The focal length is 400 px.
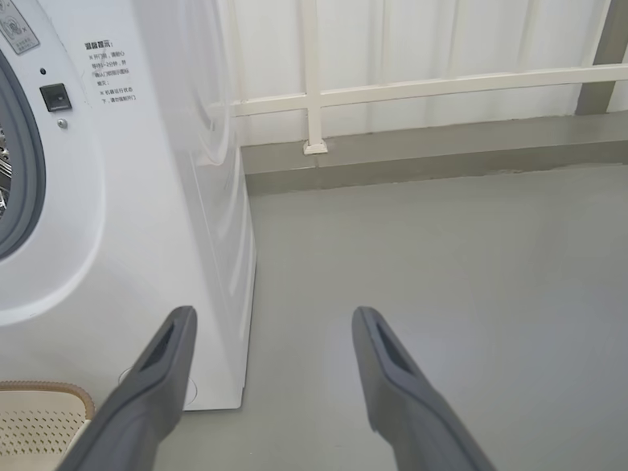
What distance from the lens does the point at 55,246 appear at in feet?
1.247

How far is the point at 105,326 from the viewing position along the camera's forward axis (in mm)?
420

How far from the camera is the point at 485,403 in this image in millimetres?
539

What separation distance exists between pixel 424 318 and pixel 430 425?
2.082 ft

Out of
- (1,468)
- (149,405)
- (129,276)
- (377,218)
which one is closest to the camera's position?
(149,405)

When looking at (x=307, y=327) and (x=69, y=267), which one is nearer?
(x=69, y=267)

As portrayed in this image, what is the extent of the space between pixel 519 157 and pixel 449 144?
0.562ft

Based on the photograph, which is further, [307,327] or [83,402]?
[307,327]

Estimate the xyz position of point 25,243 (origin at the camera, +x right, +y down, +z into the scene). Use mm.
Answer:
(-300, 7, 379)

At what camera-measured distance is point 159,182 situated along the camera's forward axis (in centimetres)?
33.6

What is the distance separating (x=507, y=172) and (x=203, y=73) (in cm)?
91.9

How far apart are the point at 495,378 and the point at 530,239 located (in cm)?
38.6

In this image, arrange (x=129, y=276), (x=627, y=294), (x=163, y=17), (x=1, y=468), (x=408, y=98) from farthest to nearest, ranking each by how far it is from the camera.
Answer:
(x=408, y=98), (x=627, y=294), (x=1, y=468), (x=129, y=276), (x=163, y=17)

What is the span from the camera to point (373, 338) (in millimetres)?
94

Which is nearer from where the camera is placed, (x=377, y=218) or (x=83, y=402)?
(x=83, y=402)

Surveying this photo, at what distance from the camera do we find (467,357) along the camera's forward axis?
0.606 m

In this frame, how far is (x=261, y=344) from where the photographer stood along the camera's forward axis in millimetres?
638

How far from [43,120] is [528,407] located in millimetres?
636

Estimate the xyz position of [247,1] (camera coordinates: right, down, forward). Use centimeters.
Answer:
(-16.2, -56.8, 97.1)

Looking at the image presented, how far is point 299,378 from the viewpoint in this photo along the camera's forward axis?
0.581m

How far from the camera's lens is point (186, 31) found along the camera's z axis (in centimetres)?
39.9

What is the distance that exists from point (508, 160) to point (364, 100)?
40.3 cm

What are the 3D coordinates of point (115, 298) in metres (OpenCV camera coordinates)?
(-0.211, 0.068, 0.399)
